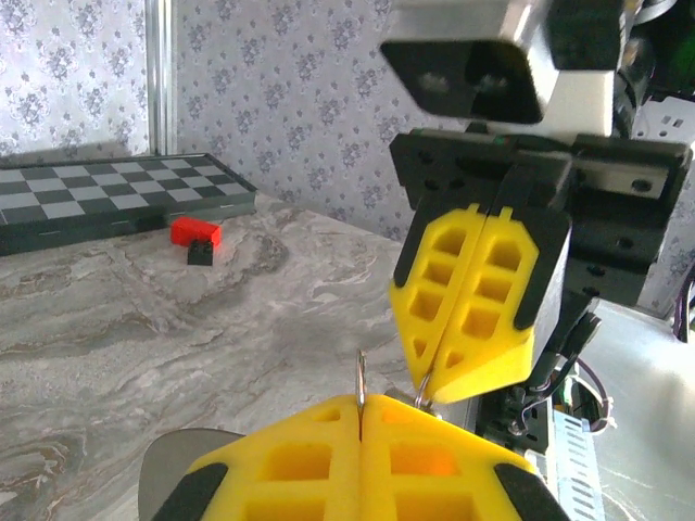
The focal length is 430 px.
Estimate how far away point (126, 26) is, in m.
0.761
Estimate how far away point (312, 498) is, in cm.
5.8
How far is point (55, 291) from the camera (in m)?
0.463
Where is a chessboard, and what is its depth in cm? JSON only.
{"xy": [66, 203], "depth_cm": 54.5}
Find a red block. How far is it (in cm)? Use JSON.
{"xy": [187, 230], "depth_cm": 58.0}
